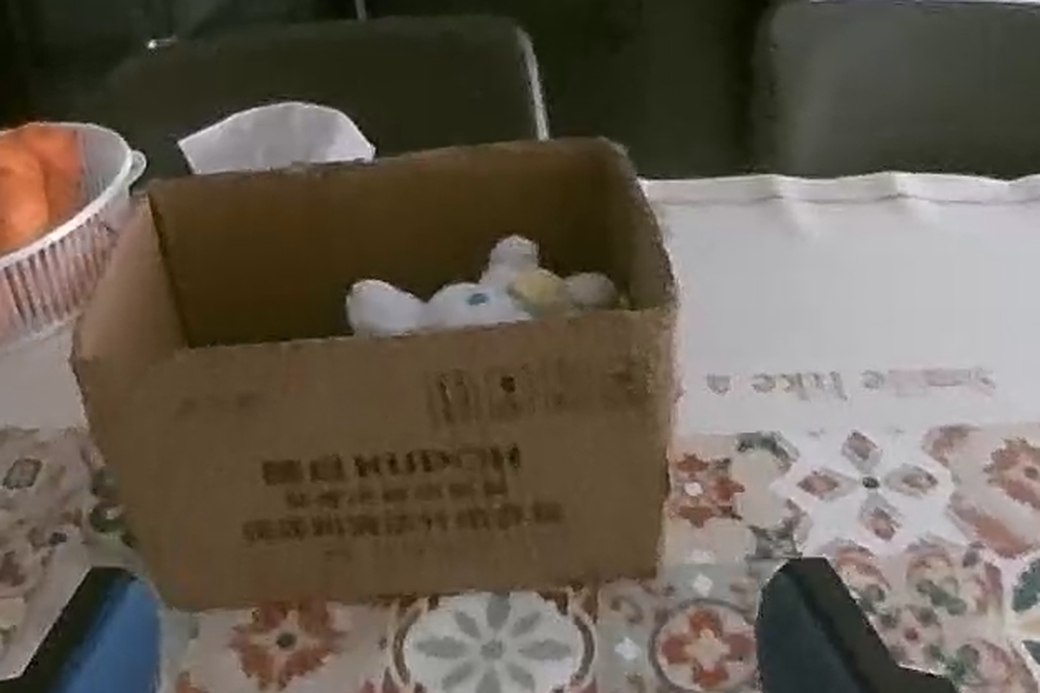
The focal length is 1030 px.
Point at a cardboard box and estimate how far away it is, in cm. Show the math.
Position in the image: (286, 456)
Edge pixels: (84, 394), (673, 355)
Apparent span = √((673 - 84)² + (394 - 355)²) = 590 px
Actual span ≈ 22.6 cm
Distance = focal length · actual span / apparent span = 1030 · 22.6 / 590 = 39.5 cm
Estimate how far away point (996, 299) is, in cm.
60.0
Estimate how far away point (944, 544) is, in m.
0.439
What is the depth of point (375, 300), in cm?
46.6
